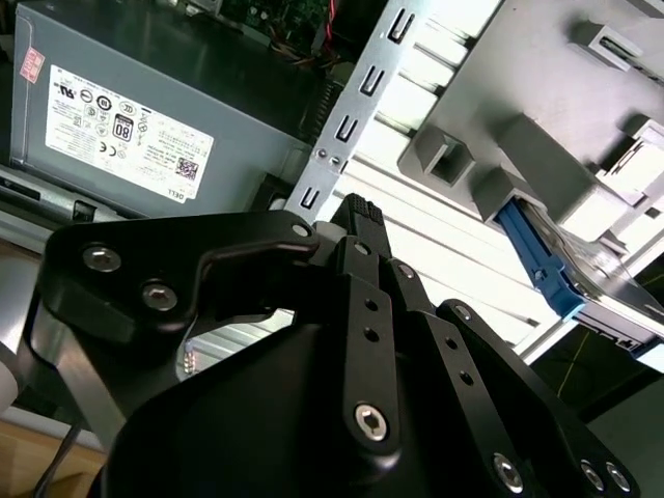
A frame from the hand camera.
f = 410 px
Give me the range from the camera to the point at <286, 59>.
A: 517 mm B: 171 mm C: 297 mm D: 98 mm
C

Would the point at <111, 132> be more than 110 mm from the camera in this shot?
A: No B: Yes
B

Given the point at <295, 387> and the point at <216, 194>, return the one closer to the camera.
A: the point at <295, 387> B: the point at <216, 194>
A

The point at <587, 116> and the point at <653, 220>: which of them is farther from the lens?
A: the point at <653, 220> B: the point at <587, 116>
A

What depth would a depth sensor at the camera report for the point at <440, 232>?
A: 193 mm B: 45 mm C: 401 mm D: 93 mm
C

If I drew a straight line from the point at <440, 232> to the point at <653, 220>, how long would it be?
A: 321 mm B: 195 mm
B

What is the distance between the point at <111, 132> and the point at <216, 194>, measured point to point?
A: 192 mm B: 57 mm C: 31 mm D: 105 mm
B

